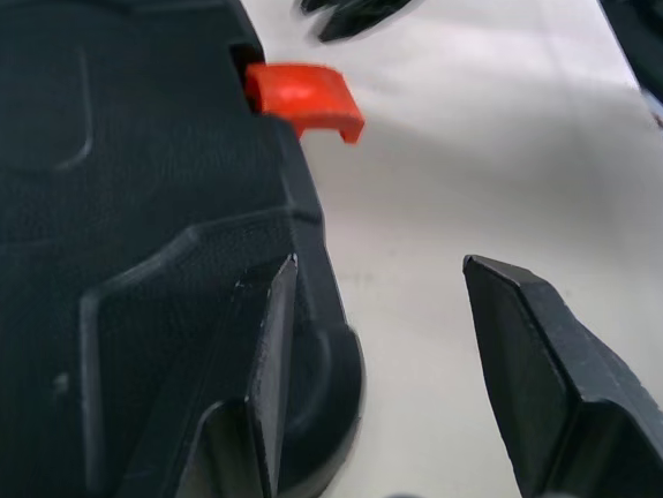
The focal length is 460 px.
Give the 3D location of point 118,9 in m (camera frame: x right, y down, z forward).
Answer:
(-0.070, -0.078, 0.149)

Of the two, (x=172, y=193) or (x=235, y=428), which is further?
(x=172, y=193)

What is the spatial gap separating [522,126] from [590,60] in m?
0.100

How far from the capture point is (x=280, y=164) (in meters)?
0.121

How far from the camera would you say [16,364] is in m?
0.085

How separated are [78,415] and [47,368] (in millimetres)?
12

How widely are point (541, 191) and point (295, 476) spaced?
173 mm

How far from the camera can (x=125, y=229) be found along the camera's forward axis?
0.341 ft

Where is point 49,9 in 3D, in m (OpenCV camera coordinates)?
(-0.088, -0.075, 0.143)

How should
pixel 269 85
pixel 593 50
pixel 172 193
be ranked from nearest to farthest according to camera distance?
pixel 172 193 < pixel 269 85 < pixel 593 50

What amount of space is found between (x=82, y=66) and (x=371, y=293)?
0.115 meters

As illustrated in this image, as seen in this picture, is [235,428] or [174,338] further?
[174,338]

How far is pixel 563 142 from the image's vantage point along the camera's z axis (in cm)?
23.3

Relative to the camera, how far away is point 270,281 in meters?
0.092

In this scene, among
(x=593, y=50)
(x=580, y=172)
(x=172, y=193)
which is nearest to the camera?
(x=172, y=193)

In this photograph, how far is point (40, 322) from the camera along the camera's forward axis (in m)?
0.090

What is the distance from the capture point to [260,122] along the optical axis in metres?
0.128

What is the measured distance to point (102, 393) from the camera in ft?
0.274

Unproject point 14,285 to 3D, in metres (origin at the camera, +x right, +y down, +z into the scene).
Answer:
(-0.064, 0.007, 0.093)

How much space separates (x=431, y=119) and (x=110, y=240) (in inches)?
6.81

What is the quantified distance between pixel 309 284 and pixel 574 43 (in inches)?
11.53

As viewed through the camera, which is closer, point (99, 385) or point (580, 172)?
point (99, 385)

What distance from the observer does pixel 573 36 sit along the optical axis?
301 millimetres
